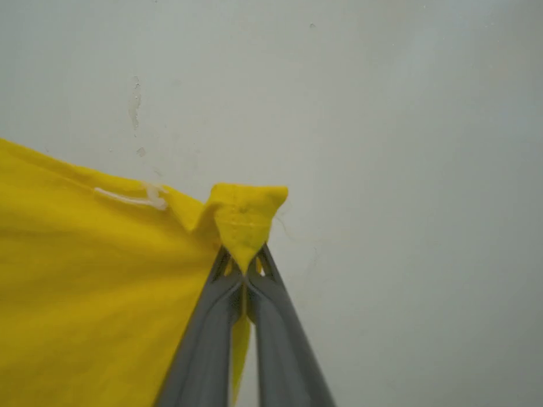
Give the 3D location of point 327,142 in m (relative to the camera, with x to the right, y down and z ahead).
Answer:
(0.064, -0.070, 0.344)

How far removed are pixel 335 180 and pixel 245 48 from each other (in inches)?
7.59

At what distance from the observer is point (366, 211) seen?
32.7 centimetres

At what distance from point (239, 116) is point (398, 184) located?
0.652ft

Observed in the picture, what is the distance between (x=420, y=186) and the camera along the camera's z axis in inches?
13.38

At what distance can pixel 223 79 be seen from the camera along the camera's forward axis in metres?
0.345

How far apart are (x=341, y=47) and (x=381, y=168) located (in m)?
0.159

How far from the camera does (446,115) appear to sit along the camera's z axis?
1.181 ft

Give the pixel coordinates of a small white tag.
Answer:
(132, 198)

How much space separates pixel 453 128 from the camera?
0.357m

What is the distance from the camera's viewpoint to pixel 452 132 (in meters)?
0.356

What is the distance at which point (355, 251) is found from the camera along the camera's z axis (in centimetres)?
31.7

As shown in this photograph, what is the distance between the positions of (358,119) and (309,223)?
138 millimetres

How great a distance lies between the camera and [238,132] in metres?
0.339

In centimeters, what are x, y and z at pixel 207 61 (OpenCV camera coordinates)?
(-7.6, -16.8, 34.4)
